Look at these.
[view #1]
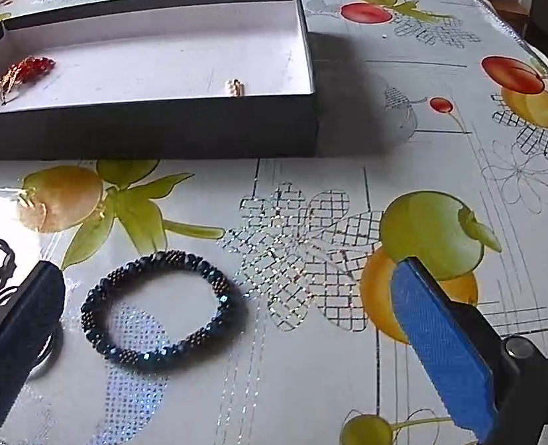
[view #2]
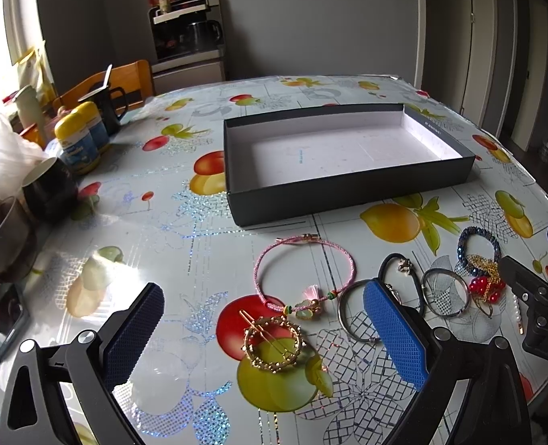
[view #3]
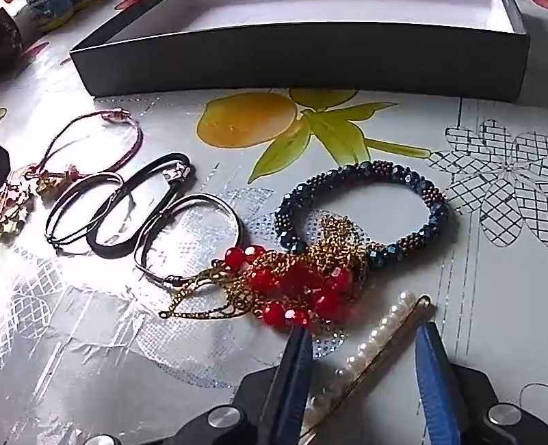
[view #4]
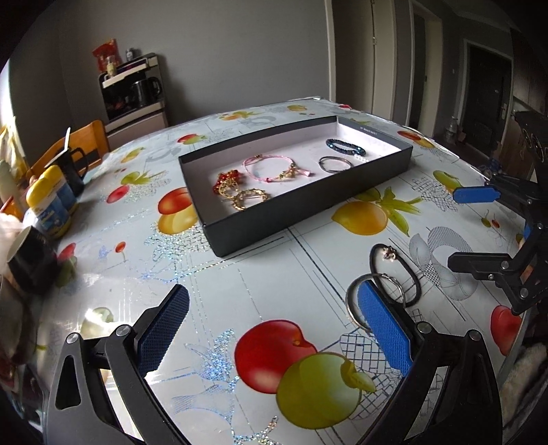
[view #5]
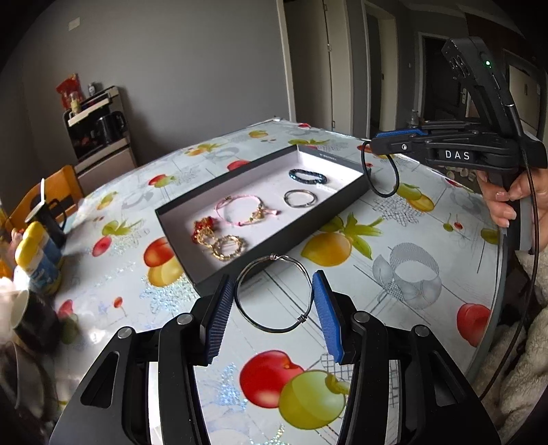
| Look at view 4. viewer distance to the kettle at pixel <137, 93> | 33.1 inches. |
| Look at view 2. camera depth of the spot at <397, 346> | 3.0 inches. |
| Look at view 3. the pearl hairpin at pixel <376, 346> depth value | 4.8 inches. |
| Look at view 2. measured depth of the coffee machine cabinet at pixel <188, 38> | 39.5 inches. |
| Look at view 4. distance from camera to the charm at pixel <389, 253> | 6.4 inches. |
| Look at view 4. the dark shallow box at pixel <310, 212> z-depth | 8.1 inches. |
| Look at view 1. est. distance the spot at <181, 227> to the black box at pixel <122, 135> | 2.5 inches. |
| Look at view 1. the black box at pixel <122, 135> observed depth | 8.3 inches. |
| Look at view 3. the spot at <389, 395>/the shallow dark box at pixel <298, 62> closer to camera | The spot at <389, 395>. |
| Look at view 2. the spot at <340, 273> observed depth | 7.3 inches. |
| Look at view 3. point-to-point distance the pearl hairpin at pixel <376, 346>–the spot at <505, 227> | 2.8 inches. |
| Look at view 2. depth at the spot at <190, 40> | 39.2 inches. |
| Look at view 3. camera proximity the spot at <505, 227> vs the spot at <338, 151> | The spot at <505, 227>. |
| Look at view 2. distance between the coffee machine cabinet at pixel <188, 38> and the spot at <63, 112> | 36.9 inches. |
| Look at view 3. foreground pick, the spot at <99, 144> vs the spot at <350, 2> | The spot at <99, 144>. |
